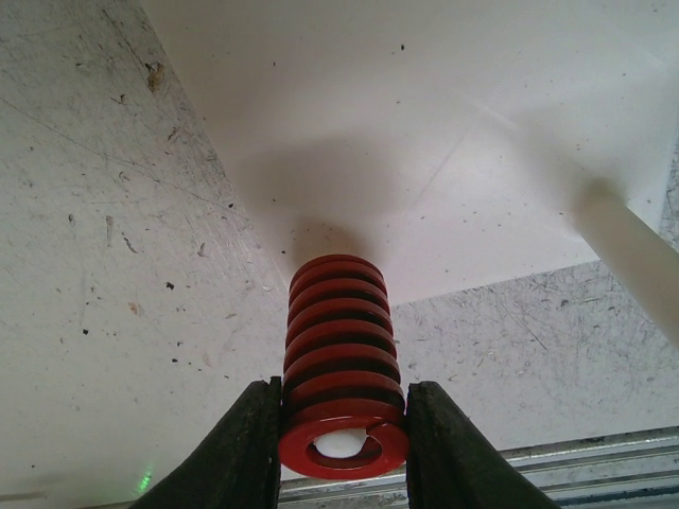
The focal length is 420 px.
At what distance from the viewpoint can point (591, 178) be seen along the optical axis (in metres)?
0.118

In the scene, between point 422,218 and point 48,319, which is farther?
point 48,319

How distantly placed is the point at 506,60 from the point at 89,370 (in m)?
0.209

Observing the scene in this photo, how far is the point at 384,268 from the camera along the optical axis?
0.464 ft

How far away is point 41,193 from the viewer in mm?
136

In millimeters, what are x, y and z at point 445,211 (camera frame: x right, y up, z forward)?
(30, 15, 126)

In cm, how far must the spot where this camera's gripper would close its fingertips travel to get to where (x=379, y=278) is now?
3.8

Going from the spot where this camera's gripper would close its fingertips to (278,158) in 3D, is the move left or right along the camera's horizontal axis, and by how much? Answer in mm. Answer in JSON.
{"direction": "left", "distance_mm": 20}

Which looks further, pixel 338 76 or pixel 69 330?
pixel 69 330

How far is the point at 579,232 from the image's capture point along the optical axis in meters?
0.124

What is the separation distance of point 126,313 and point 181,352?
29 mm

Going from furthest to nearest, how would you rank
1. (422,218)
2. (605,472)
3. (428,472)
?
(605,472)
(422,218)
(428,472)

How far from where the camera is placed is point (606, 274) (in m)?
0.157

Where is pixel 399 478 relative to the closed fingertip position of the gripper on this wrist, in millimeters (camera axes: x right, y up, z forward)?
(32, -101, 158)

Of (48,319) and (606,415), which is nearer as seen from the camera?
(48,319)

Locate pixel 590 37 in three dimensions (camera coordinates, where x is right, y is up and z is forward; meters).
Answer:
(0.057, 0.052, 0.096)

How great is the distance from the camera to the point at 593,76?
3.99 inches

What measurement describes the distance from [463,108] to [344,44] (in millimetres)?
34

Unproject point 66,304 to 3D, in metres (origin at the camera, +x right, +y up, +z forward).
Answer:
(-0.114, -0.018, 0.166)

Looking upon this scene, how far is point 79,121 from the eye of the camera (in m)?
0.122

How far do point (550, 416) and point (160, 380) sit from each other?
0.197 metres

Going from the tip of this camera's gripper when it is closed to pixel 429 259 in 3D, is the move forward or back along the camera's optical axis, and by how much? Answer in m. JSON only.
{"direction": "forward", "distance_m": 0.043}

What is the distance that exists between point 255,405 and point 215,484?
23mm

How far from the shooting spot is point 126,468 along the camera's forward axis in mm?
246

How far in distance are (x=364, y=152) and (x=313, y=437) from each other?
0.074 metres

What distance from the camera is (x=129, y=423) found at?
0.713ft

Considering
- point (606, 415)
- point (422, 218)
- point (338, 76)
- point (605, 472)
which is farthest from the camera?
point (605, 472)
